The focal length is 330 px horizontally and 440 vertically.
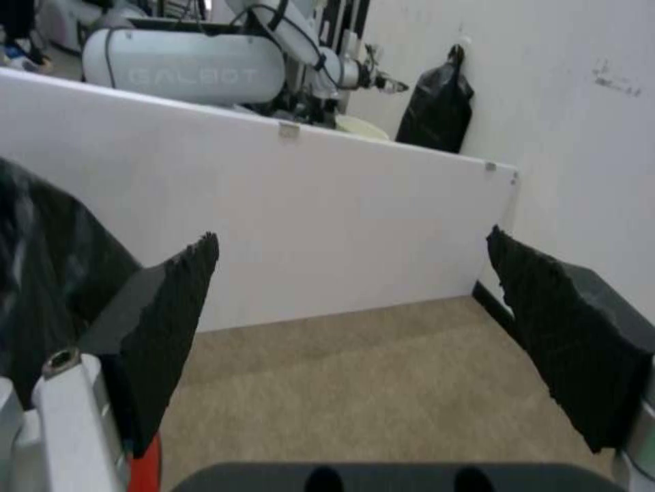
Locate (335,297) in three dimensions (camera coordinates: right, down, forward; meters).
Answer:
(0.021, 0.105, 0.918)

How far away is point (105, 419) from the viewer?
0.219ft

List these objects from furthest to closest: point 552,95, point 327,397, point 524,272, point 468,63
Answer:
point 468,63 > point 552,95 > point 327,397 > point 524,272

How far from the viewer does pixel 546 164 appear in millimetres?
1056

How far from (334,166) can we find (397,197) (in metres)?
0.215

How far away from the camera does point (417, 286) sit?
1077 mm

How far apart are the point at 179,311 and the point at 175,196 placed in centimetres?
58.9

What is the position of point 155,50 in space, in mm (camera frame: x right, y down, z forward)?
(-423, -361, 811)

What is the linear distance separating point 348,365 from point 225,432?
32.4cm

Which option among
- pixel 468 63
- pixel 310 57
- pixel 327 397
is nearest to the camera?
pixel 327 397

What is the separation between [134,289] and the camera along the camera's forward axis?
0.086 metres

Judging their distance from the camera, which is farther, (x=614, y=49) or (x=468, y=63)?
(x=468, y=63)

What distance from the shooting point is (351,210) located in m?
0.829

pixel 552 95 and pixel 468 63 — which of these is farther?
pixel 468 63

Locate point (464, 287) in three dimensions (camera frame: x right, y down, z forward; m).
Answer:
(0.497, 0.110, 1.206)

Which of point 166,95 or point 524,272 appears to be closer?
point 524,272

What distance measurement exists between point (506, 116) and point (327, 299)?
82.4 centimetres

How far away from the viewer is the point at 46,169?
51.7cm

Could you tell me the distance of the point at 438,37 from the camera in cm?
142.0

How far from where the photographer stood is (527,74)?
1111mm

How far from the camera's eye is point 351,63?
3.195 feet

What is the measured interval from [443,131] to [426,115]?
92 mm

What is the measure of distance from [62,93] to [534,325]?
630mm
